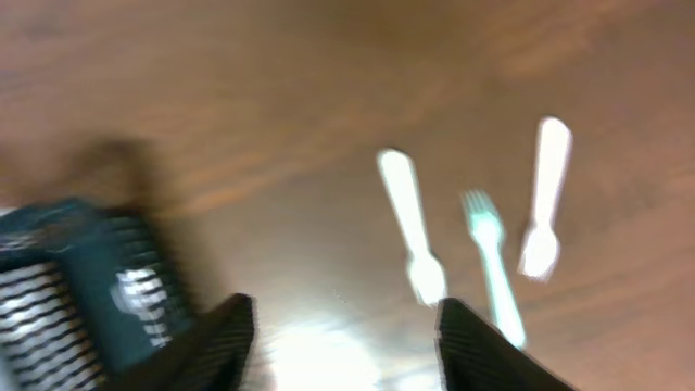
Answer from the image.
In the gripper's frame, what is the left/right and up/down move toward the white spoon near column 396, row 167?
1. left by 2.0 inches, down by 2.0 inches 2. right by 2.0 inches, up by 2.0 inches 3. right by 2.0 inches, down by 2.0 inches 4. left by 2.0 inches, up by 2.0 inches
3
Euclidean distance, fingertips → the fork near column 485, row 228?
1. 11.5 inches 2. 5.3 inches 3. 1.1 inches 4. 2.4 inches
1
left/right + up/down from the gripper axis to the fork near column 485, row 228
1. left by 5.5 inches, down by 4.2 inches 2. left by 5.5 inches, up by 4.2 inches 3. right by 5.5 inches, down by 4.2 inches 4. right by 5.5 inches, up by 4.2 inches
3
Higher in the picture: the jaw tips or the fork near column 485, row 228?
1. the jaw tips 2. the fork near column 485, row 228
2
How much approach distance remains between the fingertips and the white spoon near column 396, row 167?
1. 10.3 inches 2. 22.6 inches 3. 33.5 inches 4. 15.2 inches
1
